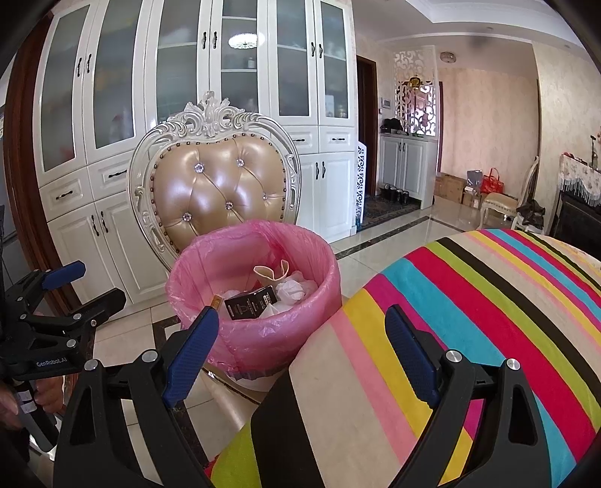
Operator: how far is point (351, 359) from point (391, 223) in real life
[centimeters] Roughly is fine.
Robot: 244 centimeters
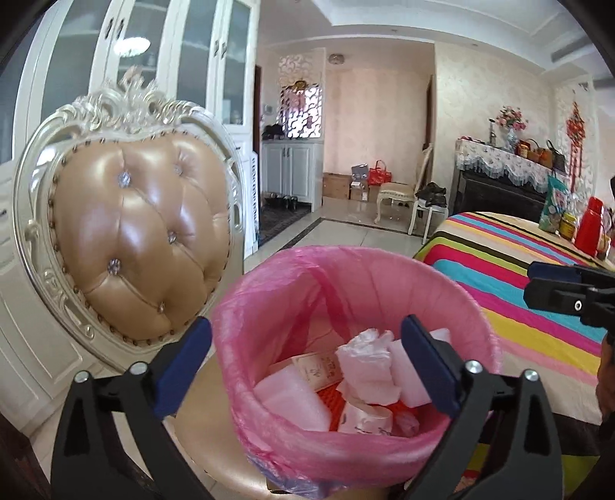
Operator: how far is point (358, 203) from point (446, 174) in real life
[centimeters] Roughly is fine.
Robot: 166 centimeters
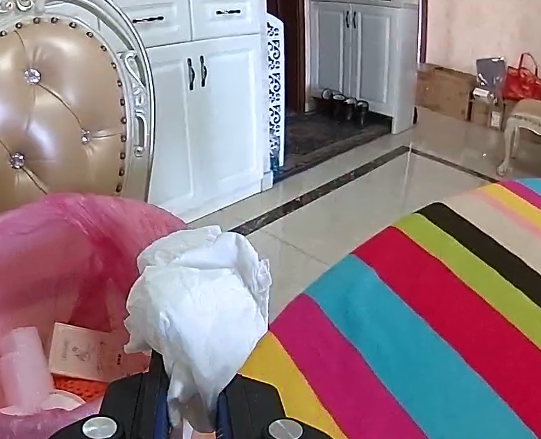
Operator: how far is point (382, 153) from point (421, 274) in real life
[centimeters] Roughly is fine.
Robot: 250 centimeters
